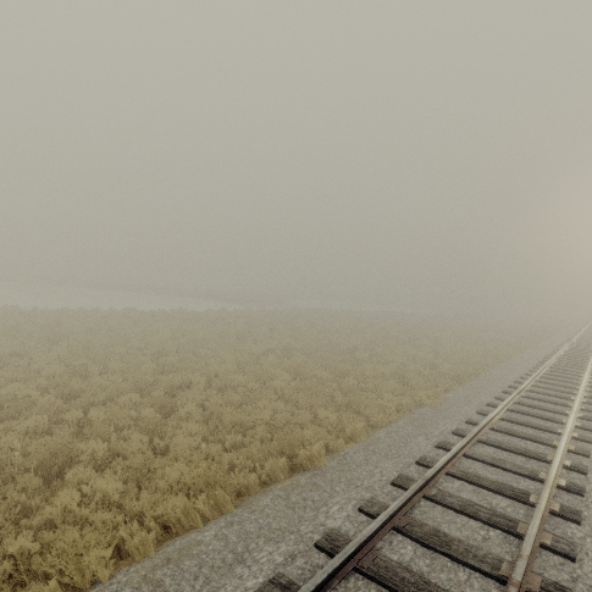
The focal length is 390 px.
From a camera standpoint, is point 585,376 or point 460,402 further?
point 585,376

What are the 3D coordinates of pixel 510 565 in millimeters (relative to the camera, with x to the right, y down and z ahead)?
(2566, 3251, 4602)

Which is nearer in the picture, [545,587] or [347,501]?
[545,587]

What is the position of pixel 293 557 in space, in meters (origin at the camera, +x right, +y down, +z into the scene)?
(-0.03, 3.12, 4.50)

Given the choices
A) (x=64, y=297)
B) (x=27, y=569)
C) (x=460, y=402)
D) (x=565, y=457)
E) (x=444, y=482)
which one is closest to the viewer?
(x=27, y=569)

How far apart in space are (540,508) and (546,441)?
3868 mm

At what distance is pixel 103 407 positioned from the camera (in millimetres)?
9770

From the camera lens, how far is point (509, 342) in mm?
29176

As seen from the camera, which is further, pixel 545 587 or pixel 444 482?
pixel 444 482

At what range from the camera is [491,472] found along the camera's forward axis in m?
7.16

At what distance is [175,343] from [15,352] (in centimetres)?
603

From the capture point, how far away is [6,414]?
27.8 feet

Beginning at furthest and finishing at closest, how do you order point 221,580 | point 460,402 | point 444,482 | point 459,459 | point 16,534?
point 460,402 > point 459,459 > point 444,482 > point 16,534 > point 221,580

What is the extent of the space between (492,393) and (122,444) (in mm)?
11363

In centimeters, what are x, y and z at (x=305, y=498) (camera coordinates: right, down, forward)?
(15, 321, 601)

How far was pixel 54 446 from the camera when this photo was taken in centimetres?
683

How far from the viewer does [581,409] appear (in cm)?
1186

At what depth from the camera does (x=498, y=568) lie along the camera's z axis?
4.55m

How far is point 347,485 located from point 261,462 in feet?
6.22

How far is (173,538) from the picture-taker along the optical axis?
5.17 m

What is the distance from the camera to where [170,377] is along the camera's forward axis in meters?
11.7
